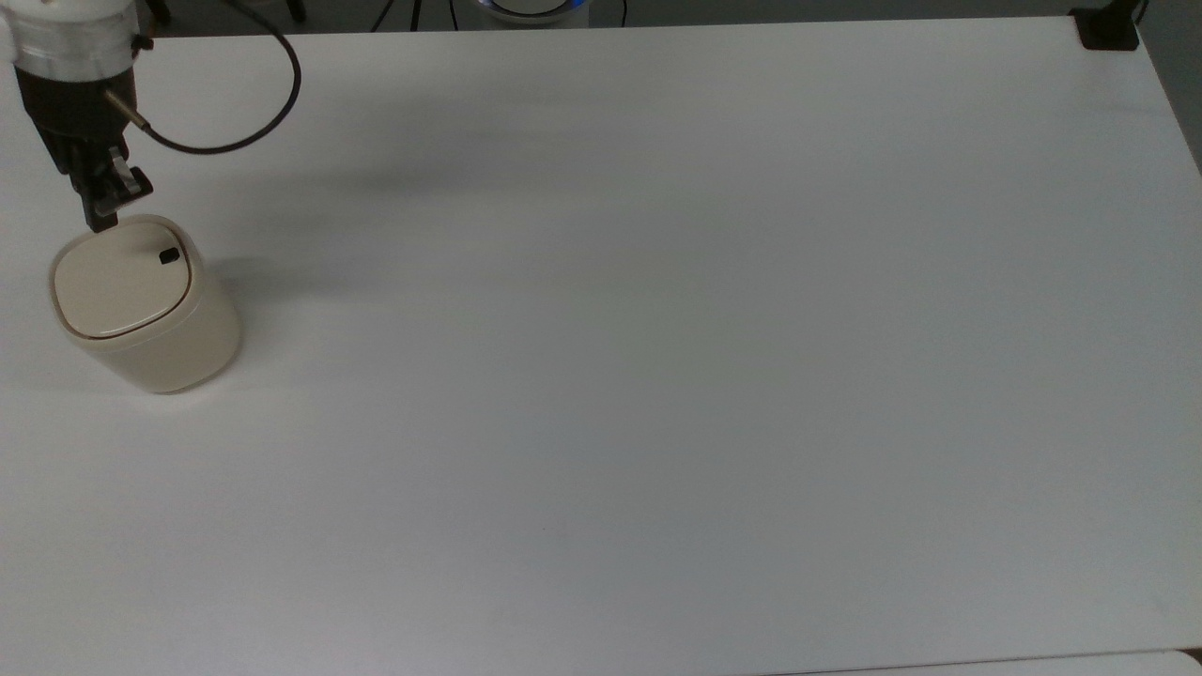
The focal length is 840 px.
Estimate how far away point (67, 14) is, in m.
0.531
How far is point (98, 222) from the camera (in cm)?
71.1
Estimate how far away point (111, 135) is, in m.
0.622
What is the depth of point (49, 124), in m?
0.600
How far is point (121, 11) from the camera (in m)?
0.557
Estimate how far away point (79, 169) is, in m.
0.650
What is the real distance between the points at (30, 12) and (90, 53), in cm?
4.0
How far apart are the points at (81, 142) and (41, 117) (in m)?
0.040
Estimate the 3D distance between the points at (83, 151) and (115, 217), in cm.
8.9
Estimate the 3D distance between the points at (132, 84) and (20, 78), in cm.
6.9
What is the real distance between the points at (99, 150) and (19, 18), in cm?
11.6
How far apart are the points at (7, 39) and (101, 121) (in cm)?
7.9
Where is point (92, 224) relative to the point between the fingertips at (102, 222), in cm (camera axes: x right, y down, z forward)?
-0.1, 0.4, -1.4
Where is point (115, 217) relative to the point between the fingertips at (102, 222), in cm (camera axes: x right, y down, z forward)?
1.8, -0.2, -1.1
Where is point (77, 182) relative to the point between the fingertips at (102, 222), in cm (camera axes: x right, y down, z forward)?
0.5, -2.6, -4.3
